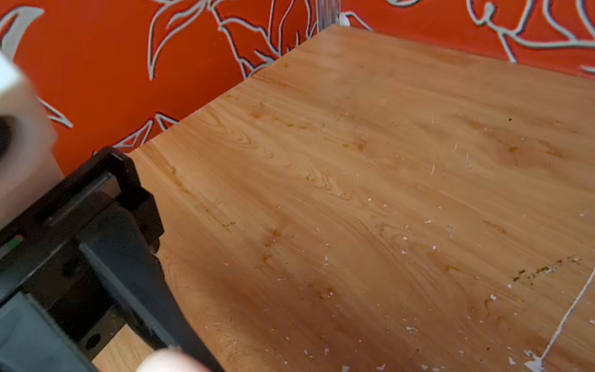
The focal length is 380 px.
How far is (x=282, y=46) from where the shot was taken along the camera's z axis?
84.7cm

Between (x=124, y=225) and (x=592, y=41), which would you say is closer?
(x=124, y=225)

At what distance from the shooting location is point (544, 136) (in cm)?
54.1

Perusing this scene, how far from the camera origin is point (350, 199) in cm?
49.5

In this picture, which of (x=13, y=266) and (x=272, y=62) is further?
(x=272, y=62)

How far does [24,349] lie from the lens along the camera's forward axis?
9.7 centimetres

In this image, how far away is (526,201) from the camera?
1.537 ft

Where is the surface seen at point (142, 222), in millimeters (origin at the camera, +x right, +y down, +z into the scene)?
(-75, 16, 172)

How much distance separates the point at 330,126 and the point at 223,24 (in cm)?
29.5

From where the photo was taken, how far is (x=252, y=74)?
32.67 inches

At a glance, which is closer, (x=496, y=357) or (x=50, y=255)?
(x=50, y=255)

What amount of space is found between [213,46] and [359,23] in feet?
1.014

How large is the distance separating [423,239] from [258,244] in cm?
17.3

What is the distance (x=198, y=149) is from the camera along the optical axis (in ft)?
2.004

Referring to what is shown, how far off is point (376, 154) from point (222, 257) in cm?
24.4

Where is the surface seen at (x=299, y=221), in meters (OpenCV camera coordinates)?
(-0.002, 0.041, 0.475)

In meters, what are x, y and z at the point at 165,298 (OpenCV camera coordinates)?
(-0.046, 0.037, 0.124)

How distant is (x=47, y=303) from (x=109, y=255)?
0.029 meters

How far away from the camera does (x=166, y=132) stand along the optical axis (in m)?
0.659

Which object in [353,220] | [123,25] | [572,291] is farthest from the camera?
[123,25]

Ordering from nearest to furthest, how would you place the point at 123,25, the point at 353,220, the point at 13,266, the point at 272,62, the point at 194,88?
1. the point at 13,266
2. the point at 353,220
3. the point at 123,25
4. the point at 194,88
5. the point at 272,62

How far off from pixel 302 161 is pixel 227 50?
32.5 cm

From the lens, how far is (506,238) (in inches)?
17.16
